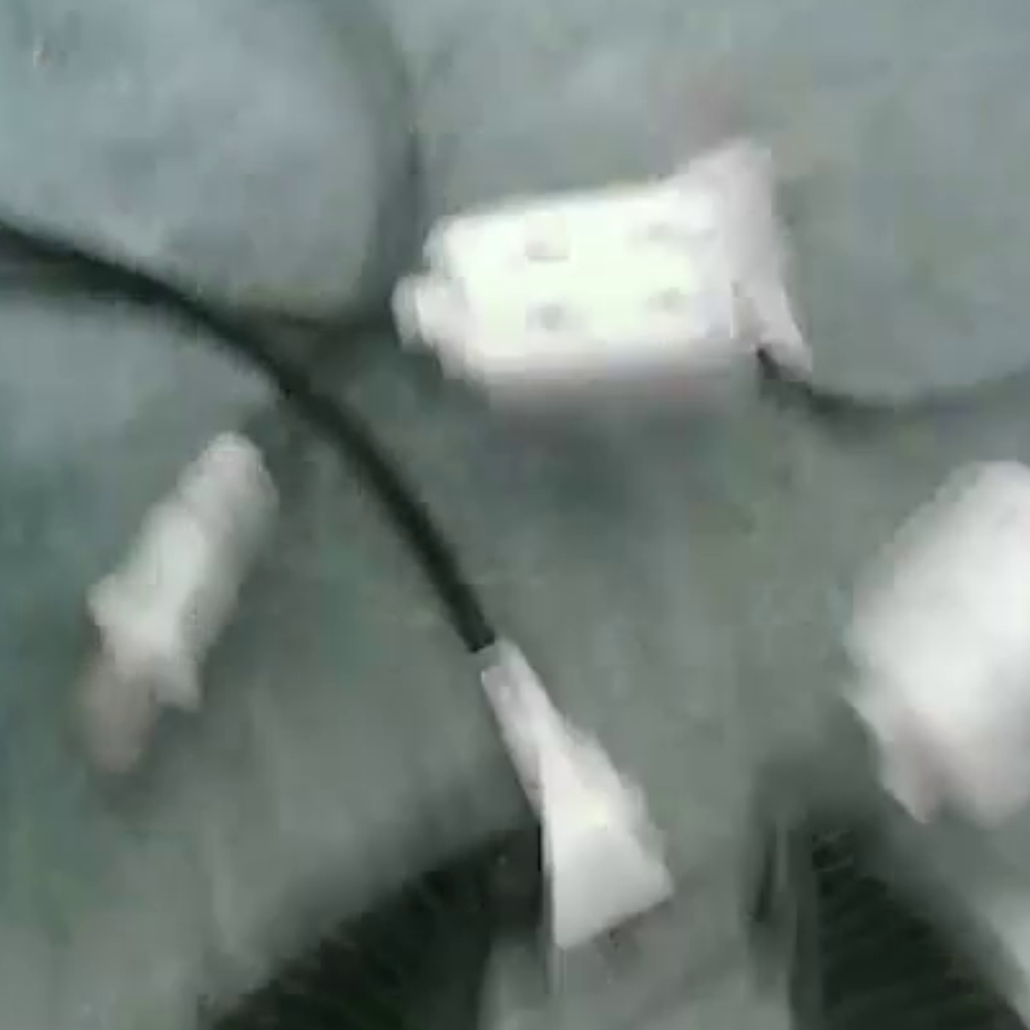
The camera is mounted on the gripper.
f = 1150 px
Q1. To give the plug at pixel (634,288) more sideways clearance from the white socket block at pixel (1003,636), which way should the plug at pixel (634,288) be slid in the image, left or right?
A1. left

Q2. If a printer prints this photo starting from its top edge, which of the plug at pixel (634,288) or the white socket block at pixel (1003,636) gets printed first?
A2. the plug

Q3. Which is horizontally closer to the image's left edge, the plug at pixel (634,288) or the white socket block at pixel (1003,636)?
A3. the plug

